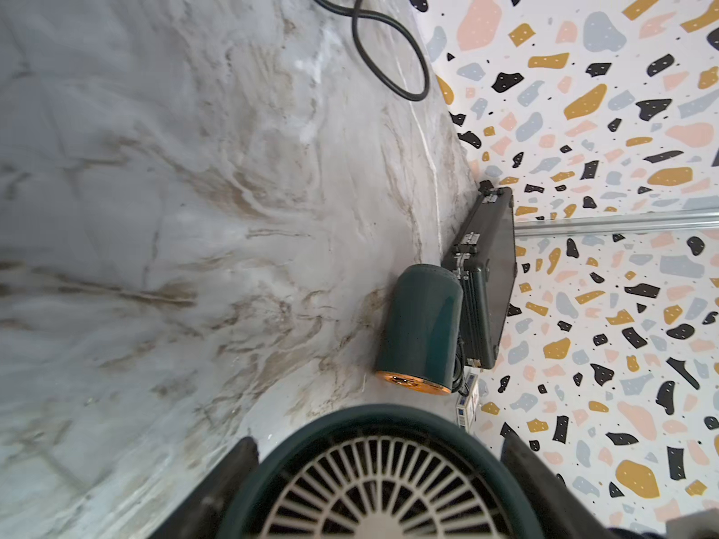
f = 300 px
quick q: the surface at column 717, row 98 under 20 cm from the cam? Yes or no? no
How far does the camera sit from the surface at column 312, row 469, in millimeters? approx. 72 mm
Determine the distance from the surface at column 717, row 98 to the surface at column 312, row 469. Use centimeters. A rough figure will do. approx. 65 cm
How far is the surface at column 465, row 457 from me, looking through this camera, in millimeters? approx. 68 mm
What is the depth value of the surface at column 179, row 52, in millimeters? approx. 159 mm
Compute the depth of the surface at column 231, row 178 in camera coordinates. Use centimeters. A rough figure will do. approx. 18 cm
